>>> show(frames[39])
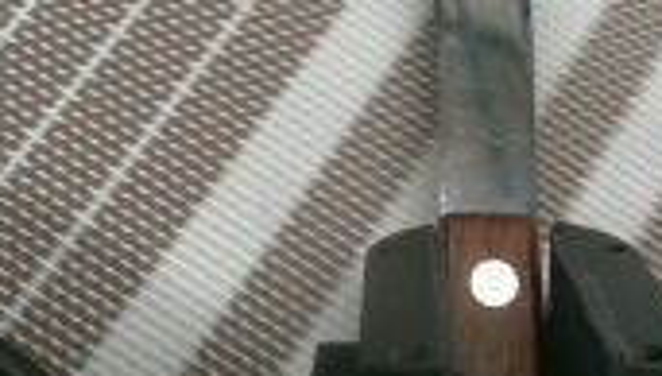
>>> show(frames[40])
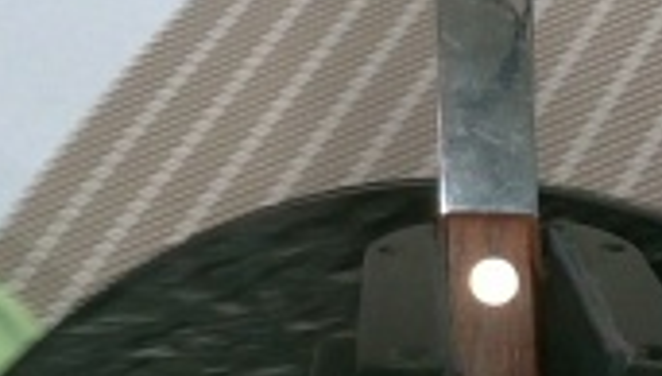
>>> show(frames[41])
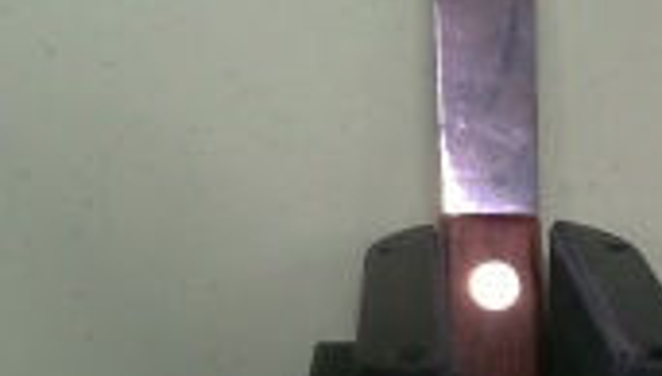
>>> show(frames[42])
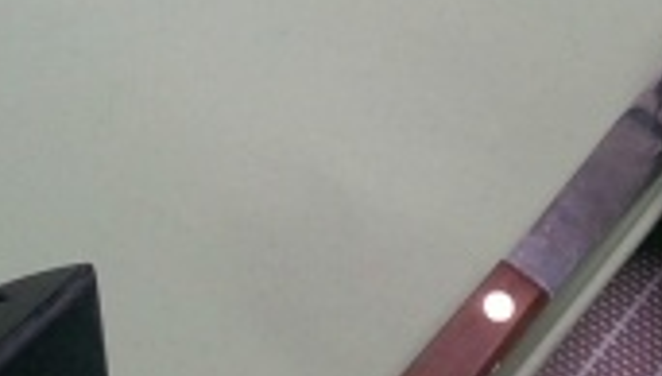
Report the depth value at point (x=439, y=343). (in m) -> It's roughly 0.170 m from the lens.
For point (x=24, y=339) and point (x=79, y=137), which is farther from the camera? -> Point (x=79, y=137) lies farther out.
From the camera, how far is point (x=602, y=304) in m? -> Looks like 0.179 m.
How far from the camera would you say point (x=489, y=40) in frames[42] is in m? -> That's 0.217 m.
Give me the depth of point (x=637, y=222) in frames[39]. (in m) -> Approximately 0.123 m.
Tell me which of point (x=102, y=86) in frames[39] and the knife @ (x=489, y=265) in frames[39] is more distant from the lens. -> Point (x=102, y=86) in frames[39] is the more distant one.
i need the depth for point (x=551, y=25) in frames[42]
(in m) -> Depth: 0.216 m.
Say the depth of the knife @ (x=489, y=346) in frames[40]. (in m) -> Estimated at 0.088 m.
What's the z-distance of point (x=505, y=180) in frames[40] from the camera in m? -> 0.095 m or so.
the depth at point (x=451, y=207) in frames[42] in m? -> Depth: 0.197 m.
